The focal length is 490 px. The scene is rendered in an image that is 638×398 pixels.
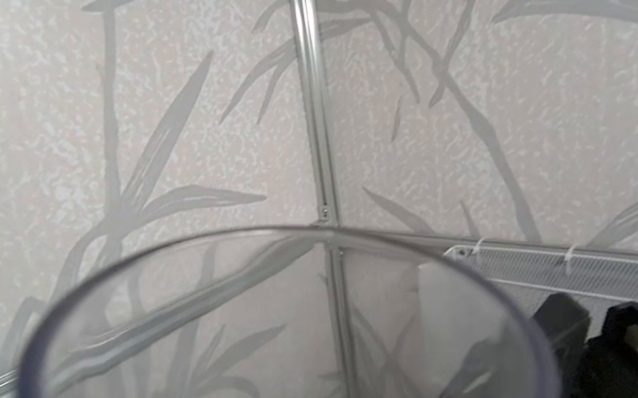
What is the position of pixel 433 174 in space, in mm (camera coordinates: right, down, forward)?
(188, -36, 840)

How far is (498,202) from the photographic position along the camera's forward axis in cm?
78.0

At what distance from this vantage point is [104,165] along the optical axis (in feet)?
2.14

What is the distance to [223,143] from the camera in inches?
31.55

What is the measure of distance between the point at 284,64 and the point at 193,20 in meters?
0.20

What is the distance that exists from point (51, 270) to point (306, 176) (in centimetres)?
48.9

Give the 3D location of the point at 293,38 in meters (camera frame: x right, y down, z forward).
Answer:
(-0.050, -0.272, 0.913)

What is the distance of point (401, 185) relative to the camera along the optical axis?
88.3 cm

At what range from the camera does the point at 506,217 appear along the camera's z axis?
2.547ft

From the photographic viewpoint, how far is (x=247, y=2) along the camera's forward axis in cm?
82.8

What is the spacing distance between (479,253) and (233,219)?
398mm

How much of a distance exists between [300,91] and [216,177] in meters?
0.25

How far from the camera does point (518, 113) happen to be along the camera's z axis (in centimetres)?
72.9

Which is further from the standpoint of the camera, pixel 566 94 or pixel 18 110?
pixel 566 94

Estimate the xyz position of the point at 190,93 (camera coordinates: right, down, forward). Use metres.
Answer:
(-0.199, -0.150, 0.752)

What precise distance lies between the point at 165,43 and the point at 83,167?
0.691 feet

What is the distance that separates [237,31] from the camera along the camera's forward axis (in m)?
0.82

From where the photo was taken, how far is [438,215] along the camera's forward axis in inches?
33.43

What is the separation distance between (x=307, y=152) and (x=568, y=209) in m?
0.45
